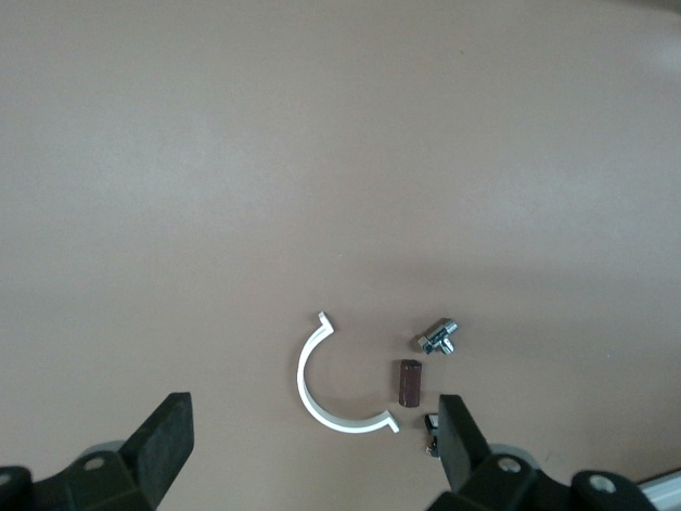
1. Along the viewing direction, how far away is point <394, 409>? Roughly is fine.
Approximately 61 cm
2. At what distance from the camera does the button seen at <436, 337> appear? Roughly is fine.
Approximately 58 cm
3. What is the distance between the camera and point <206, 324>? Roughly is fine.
Approximately 58 cm
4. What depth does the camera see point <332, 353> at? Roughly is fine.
Approximately 60 cm
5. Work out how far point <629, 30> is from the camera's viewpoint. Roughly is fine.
Approximately 58 cm
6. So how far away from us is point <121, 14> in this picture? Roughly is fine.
Approximately 54 cm
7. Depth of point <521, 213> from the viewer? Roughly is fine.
Approximately 59 cm
